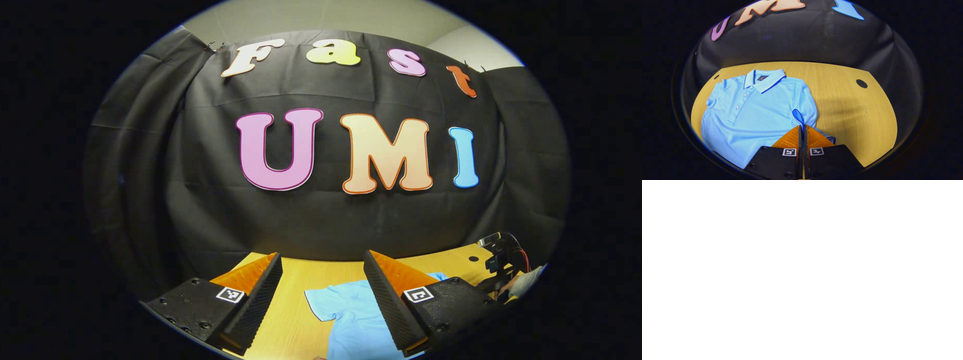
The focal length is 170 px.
1. From the spot at (250, 229), how far is the spot at (313, 214) in metres? Use a full sentence.
The segment joining the spot at (250, 229) and the spot at (313, 214) has a length of 0.257 m.
2. which is nearer, the spot at (294, 303) or the spot at (444, 226)
Use a full sentence.
Depth-wise, of the spot at (294, 303) and the spot at (444, 226), the nearer is the spot at (294, 303).
3. From where this photo was taken, how far away is the spot at (250, 229) in metres? Use a full sentence.
The spot at (250, 229) appears at a camera distance of 0.564 m.
